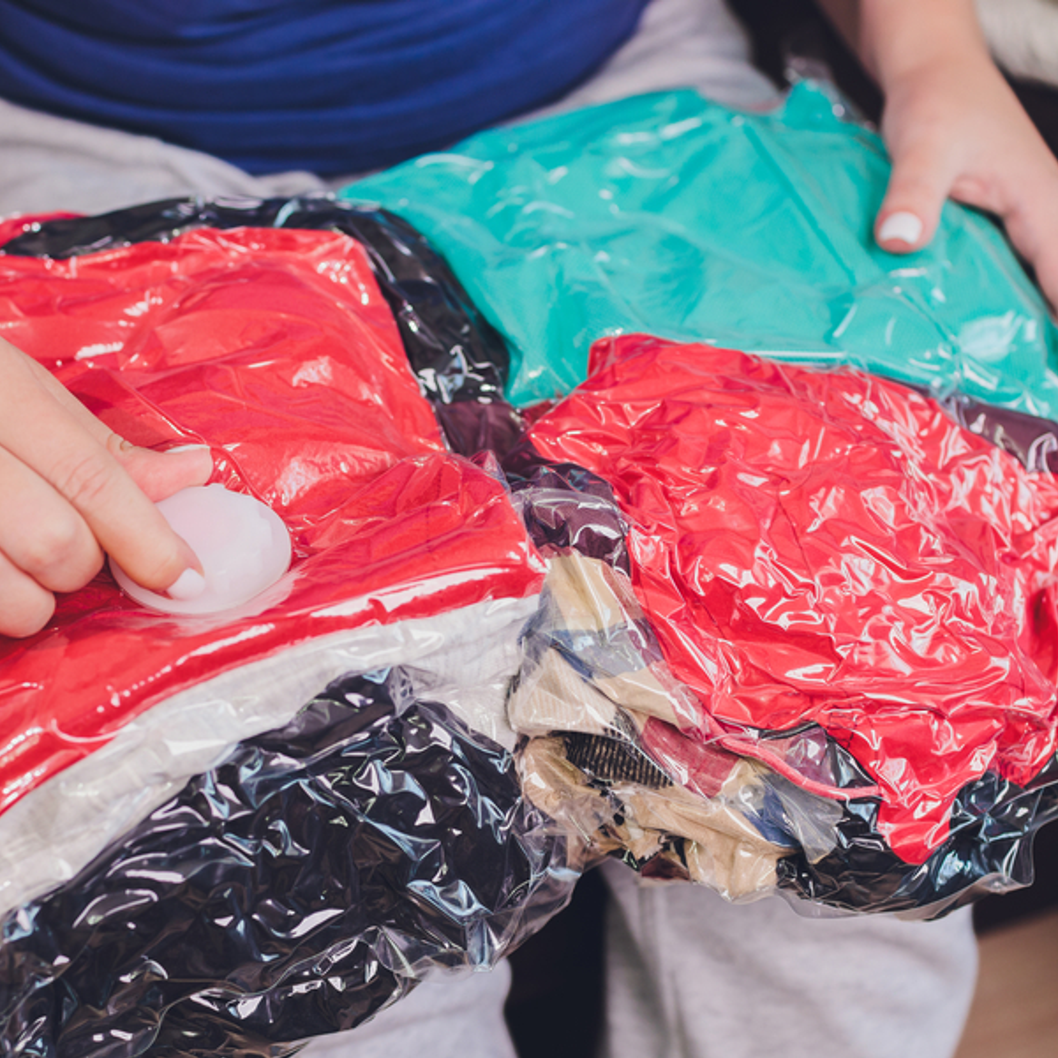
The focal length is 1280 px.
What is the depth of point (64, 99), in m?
0.705
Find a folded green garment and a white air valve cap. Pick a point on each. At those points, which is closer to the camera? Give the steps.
Folded green garment: at (725, 249), depth: about 63.1 cm
White air valve cap: at (221, 552), depth: about 43.8 cm
Compare the depths: 43.8 < 63.1
Closer: white air valve cap
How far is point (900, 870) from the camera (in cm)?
49.3
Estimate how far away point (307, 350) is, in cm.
52.8
